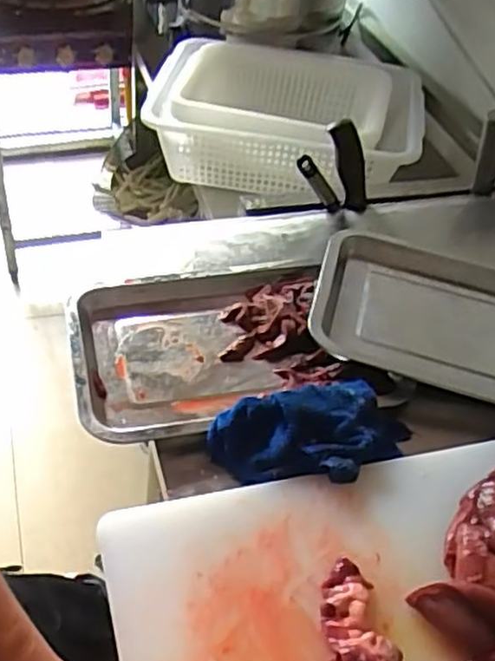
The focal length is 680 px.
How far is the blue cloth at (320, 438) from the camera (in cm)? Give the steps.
Edges: (207, 450), (408, 429)
Actual span ≈ 16.7 cm
Apparent span = √((408 - 207)² + (450 - 429)²) = 202 px
Depth = focal length · actual span / apparent span = 680 · 16.7 / 202 = 56.2 cm
